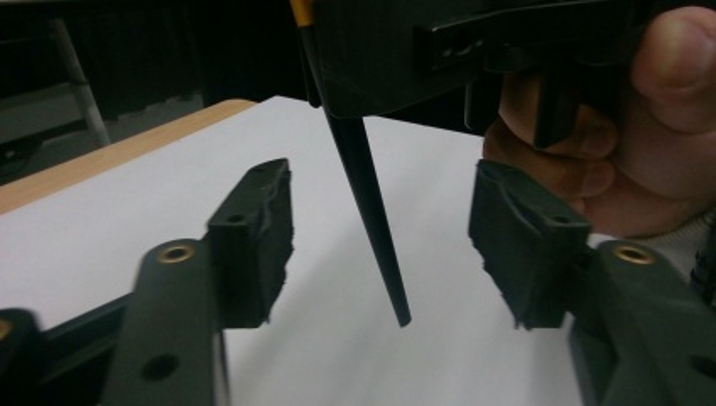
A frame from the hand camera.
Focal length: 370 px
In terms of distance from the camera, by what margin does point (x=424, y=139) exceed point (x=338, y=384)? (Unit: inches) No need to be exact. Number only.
11

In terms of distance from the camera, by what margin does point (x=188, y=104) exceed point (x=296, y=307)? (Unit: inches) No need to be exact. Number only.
82

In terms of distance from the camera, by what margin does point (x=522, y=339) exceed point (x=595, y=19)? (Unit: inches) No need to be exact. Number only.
6

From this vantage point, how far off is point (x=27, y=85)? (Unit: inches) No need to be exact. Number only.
54

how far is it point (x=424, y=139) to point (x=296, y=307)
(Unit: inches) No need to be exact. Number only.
12

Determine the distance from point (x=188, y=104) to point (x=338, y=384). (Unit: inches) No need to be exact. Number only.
98

